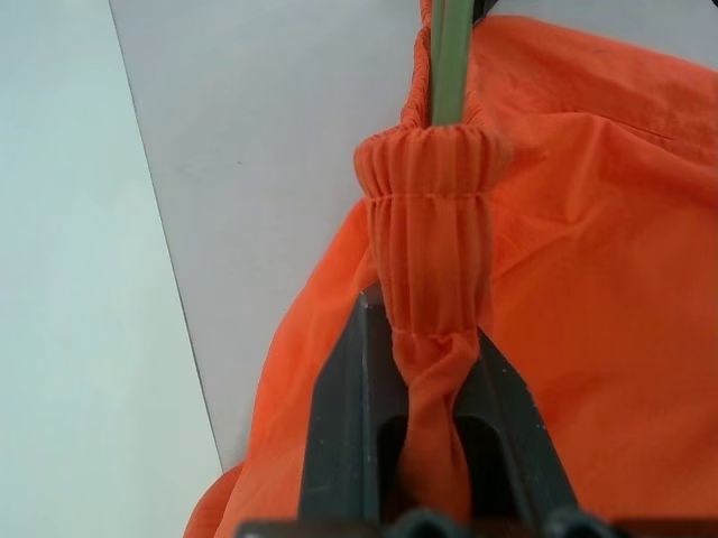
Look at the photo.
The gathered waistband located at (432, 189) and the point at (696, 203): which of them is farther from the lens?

the point at (696, 203)

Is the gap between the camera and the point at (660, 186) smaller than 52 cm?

yes

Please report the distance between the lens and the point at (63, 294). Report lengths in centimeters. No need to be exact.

40 cm

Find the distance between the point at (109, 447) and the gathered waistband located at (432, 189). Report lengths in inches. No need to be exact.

16 in

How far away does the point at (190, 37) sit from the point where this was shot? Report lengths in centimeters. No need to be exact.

41 cm

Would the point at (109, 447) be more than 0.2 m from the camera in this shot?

yes

